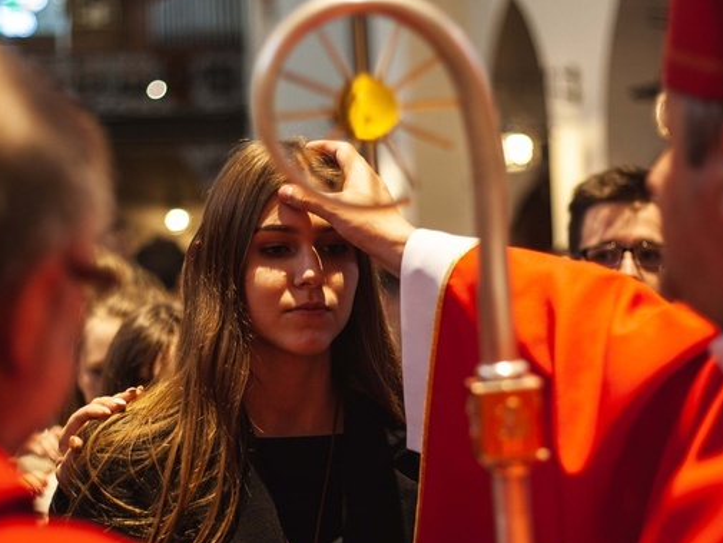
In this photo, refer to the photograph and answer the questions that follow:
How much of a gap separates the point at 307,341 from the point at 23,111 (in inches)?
63.0

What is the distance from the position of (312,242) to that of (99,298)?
215 centimetres

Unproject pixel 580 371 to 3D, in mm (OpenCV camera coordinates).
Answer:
(337, 154, 2182)

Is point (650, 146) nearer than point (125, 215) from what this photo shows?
Yes

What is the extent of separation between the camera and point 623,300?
228 cm

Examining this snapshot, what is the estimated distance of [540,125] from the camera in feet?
33.4

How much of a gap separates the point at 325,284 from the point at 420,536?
27.9 inches

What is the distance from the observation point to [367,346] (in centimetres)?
303

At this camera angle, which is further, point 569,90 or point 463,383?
point 569,90

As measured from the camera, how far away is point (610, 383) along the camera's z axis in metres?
2.12

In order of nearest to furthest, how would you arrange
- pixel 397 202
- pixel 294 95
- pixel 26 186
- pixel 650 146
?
1. pixel 26 186
2. pixel 397 202
3. pixel 650 146
4. pixel 294 95

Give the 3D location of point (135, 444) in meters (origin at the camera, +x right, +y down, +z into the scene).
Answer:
(-0.45, 0.35, 2.81)

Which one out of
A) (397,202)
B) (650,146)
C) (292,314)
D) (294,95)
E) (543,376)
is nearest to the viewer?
(397,202)

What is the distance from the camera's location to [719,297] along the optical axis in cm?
163

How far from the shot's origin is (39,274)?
127cm

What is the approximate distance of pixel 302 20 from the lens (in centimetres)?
146

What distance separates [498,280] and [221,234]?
4.86 feet

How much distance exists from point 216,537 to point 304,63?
1228cm

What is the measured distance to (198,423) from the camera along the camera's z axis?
2804 mm

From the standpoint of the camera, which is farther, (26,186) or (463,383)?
(463,383)

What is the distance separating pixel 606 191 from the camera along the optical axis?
402 centimetres

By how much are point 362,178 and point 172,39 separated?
15359mm

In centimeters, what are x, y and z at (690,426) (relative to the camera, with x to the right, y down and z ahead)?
(45, 21, 193)
